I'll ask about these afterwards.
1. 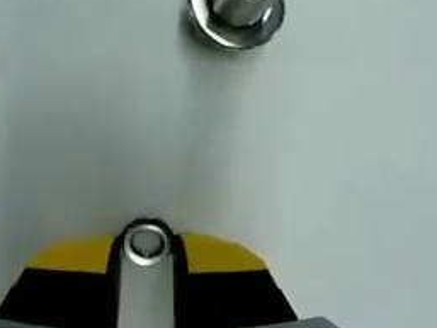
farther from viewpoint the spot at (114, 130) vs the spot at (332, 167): spot at (332, 167)
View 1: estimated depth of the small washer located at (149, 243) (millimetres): 130
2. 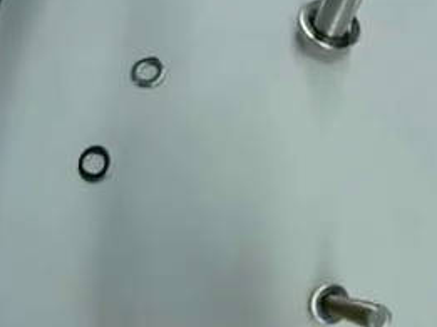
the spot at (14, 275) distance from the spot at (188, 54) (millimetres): 155
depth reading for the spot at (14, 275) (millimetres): 160
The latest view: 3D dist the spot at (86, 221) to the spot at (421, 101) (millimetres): 201
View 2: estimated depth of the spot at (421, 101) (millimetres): 188
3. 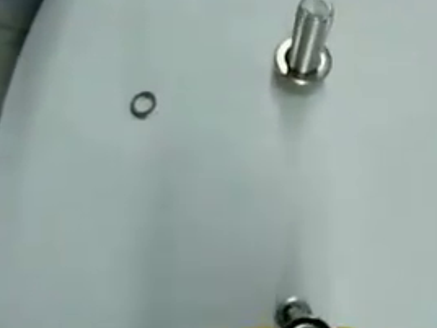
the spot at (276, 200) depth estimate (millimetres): 195
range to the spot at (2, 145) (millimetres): 226
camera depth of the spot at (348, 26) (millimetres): 228
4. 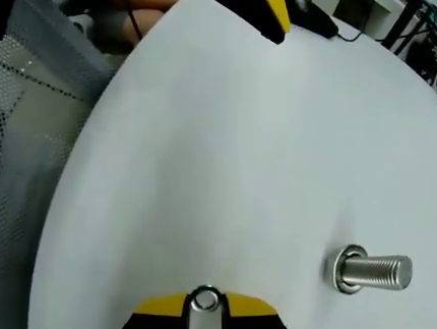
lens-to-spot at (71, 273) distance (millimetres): 113
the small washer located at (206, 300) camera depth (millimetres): 114
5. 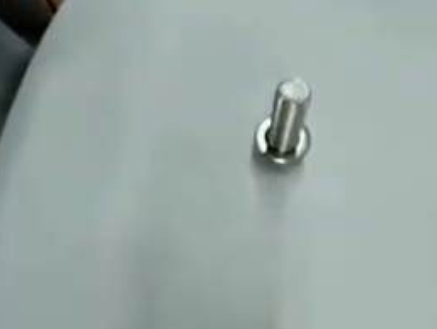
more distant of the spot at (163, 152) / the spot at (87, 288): spot at (163, 152)
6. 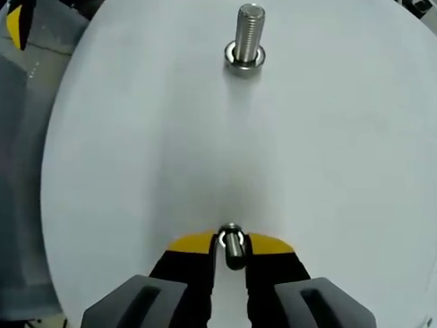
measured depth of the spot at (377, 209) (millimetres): 138
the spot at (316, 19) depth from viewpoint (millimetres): 170
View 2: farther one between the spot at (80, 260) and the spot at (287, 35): spot at (287, 35)
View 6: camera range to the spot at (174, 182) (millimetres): 146
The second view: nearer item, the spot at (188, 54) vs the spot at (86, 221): spot at (86, 221)
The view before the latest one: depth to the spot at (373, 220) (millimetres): 218
